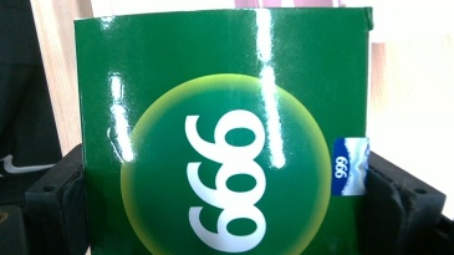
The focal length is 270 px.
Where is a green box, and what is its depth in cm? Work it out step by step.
Location: (223, 91)
Edge pixels: (83, 146), (366, 146)
Span in the image = 366 - 83 = 283 px
Actual span ~ 7.5 cm
Depth = focal length * actual span / span in the image = 270 * 7.5 / 283 = 7.2 cm
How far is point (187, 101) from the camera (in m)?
0.069
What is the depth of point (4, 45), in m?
0.275
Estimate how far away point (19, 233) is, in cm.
5.8
